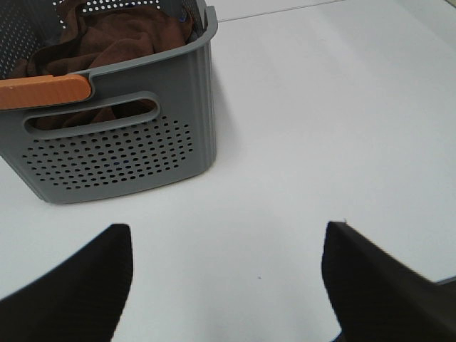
If the gripper slid straight sideways into the orange handle grip, which side of the orange handle grip, as the camera sees it, would take the hit, right or left? right
Which side of the image centre is crowded by the dark brown towel at x=121, y=42, left or right? left
To drop the orange handle grip out of the shot soonest, which way should the camera pan, left or right? right
